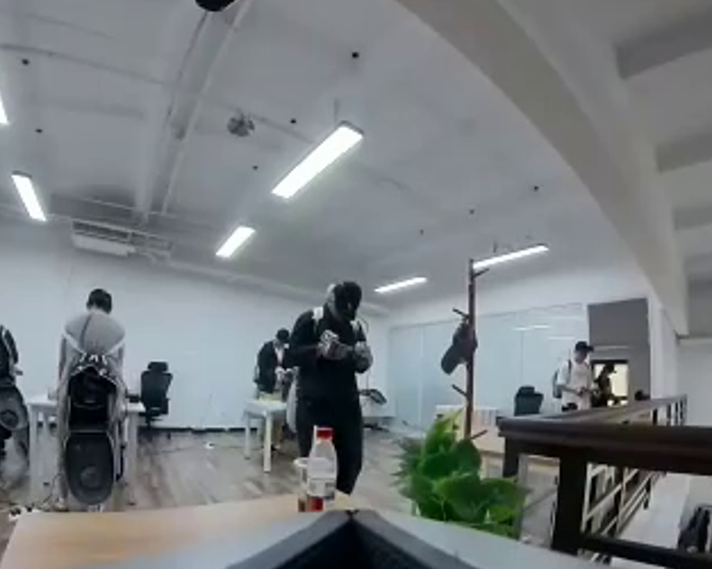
Work out whether the surface at (378,306) or the surface at (403,162) is the more distant one.

The surface at (378,306).

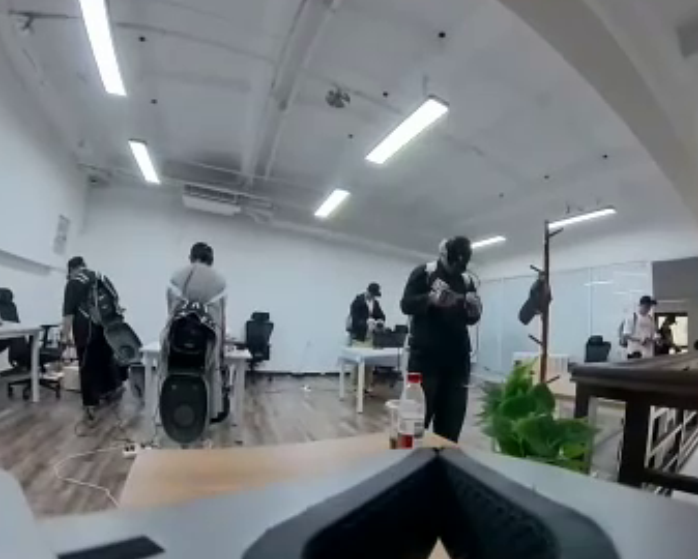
Work out whether the surface at (409,203) or the green plant near (533,423) is the more distant one.

The surface at (409,203).

